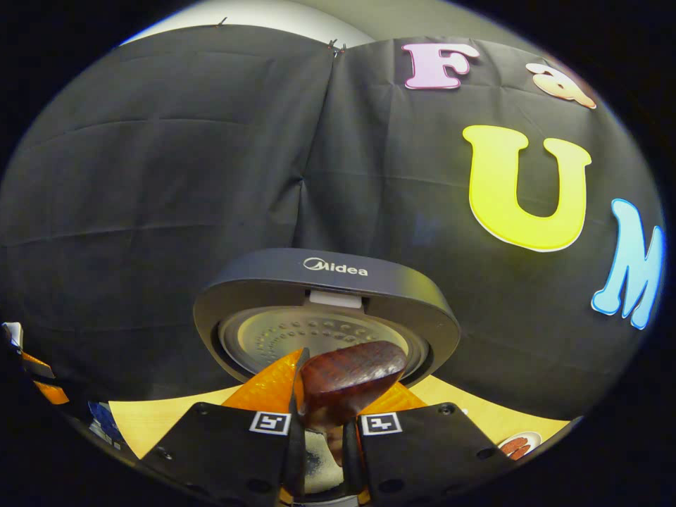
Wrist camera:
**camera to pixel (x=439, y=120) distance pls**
about 52.8 centimeters

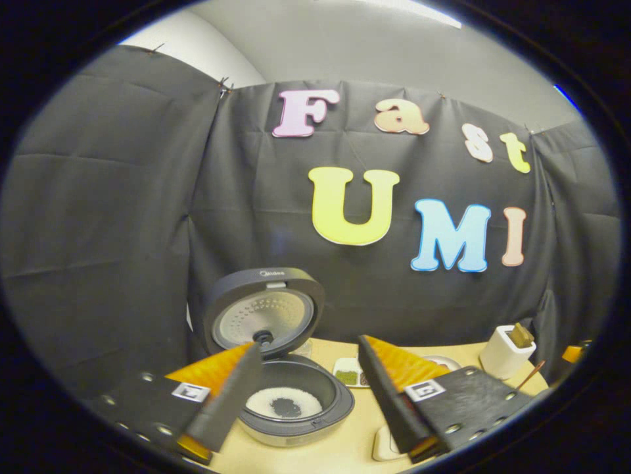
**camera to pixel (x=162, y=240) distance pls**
about 69.4 centimeters

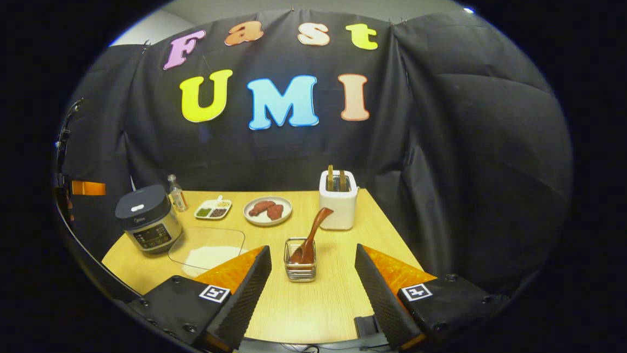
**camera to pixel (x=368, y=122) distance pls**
about 93.7 centimeters

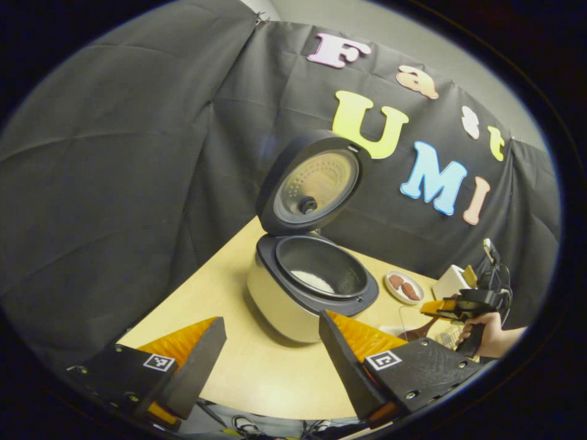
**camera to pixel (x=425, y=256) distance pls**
about 95.0 centimeters

